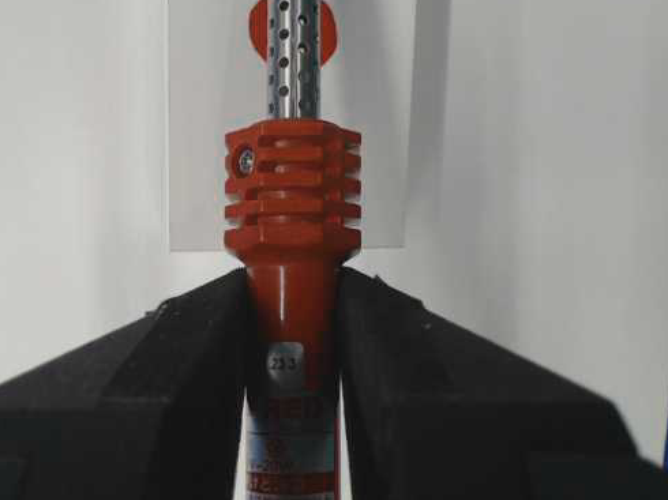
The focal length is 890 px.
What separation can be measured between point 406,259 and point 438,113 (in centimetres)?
3.8

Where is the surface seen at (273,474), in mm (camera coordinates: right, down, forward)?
(-10, 37, 144)

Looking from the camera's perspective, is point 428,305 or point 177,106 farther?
point 428,305

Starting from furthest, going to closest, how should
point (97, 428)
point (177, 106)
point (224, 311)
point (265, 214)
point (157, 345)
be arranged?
point (177, 106), point (265, 214), point (224, 311), point (157, 345), point (97, 428)

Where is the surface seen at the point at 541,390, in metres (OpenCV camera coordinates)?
(0.020, 0.014, 0.086)

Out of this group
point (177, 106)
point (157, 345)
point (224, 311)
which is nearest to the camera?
point (157, 345)

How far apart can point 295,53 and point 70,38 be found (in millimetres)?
75

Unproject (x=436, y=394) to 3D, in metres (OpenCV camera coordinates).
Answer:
(0.010, 0.014, 0.085)

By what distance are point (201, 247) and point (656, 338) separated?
135 mm

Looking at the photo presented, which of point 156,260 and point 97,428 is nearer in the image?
point 97,428

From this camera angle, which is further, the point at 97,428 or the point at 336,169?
the point at 336,169

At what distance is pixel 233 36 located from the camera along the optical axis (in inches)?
7.75

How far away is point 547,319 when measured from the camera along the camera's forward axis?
245mm

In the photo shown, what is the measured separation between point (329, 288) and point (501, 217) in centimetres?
9.8

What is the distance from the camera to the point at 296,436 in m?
0.14

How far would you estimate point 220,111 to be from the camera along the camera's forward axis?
20.0cm

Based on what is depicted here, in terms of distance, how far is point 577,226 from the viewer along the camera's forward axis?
24.2 centimetres

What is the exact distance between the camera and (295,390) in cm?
14.5

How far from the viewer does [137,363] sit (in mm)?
94

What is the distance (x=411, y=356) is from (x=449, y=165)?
13.7 cm

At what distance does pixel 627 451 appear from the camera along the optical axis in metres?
0.08

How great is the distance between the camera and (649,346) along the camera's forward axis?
0.835 feet

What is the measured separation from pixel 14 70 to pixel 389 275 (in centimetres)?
10.5
